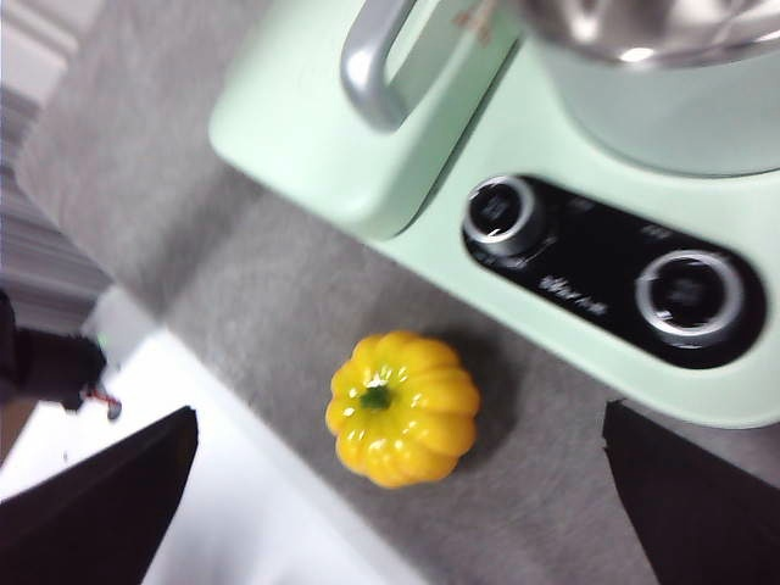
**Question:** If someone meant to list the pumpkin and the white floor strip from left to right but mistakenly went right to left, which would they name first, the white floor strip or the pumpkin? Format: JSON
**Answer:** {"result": "the pumpkin"}

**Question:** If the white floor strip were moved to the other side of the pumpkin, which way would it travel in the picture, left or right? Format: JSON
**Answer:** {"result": "right"}

